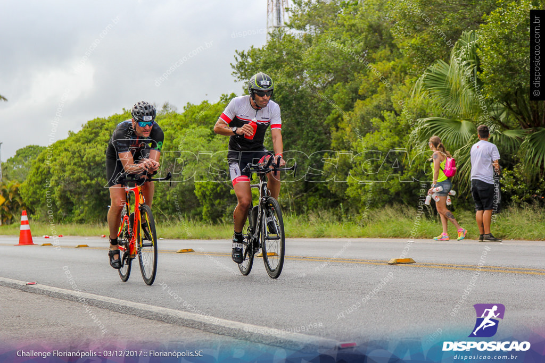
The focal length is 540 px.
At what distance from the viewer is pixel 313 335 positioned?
3688mm

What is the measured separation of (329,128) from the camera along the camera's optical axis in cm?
3083

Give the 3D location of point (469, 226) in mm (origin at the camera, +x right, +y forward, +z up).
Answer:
(4756, 13031, -1081)

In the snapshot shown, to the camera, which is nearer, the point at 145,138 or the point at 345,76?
the point at 145,138

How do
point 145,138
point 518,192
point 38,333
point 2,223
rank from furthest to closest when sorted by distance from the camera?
point 2,223, point 518,192, point 145,138, point 38,333

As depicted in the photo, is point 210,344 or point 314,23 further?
point 314,23

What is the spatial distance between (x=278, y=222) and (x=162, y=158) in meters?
32.1

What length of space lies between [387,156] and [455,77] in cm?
862

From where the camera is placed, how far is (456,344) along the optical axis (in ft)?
11.0

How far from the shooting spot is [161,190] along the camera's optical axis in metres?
40.6

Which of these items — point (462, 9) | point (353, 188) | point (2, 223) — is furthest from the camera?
point (2, 223)

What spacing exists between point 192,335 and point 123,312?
1244 millimetres

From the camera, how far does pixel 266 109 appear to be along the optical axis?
6.59 meters

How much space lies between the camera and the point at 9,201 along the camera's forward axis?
51469mm

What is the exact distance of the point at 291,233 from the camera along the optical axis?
16.5 metres

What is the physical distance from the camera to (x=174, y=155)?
128ft

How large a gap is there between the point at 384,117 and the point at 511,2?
429 inches

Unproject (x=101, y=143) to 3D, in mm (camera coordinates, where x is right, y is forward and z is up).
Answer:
(-15689, 49406, 3514)

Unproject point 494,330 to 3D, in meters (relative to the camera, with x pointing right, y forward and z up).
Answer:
(1.50, 3.63, -1.01)

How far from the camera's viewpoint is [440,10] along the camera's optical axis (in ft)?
59.8

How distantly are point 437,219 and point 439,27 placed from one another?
648 centimetres

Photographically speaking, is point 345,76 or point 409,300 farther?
point 345,76

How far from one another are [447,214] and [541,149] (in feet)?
11.9
